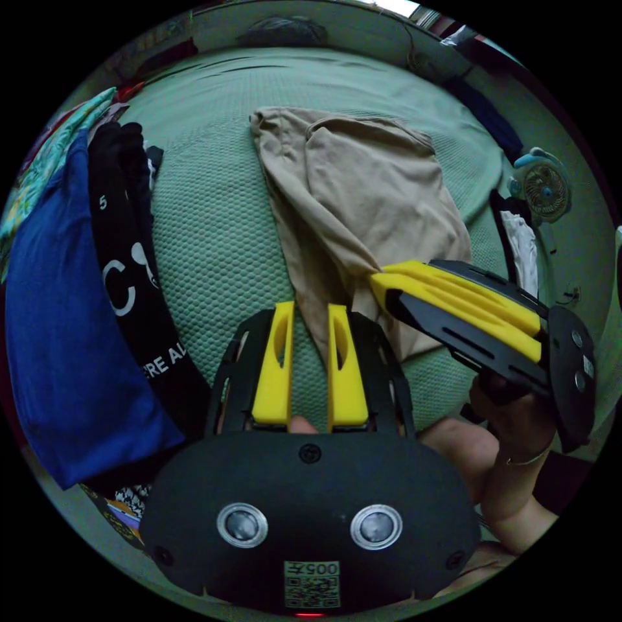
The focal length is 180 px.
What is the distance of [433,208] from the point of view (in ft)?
0.60

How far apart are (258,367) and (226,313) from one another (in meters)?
0.09

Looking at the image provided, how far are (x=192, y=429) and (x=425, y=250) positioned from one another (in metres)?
0.30

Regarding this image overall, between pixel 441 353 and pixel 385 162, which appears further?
pixel 441 353

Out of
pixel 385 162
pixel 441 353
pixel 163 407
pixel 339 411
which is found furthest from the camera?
pixel 441 353

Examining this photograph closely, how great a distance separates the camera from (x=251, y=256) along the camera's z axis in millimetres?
155

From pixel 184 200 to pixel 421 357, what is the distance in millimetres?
322

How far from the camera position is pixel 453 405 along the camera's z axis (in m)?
0.21

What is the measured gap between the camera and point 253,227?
15.4cm

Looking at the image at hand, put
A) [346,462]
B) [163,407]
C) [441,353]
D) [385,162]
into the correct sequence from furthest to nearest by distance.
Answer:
1. [441,353]
2. [385,162]
3. [163,407]
4. [346,462]

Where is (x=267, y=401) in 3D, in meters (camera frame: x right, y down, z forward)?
(-0.018, 0.034, 0.067)

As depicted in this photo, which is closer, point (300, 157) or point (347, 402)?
point (347, 402)

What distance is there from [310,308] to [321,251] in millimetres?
54

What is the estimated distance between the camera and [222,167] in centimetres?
14.5

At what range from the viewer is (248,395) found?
0.222 feet

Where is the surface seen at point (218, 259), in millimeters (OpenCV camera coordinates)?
(-85, -52, 148)

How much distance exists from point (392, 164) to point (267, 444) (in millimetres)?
280

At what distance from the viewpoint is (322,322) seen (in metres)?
0.17

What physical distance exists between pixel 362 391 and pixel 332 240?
125 millimetres

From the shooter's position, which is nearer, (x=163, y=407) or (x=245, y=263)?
(x=163, y=407)

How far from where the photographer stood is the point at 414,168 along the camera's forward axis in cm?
17.5

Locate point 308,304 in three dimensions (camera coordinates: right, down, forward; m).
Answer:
(-0.004, -0.010, 0.164)

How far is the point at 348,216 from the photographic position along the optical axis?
157 millimetres
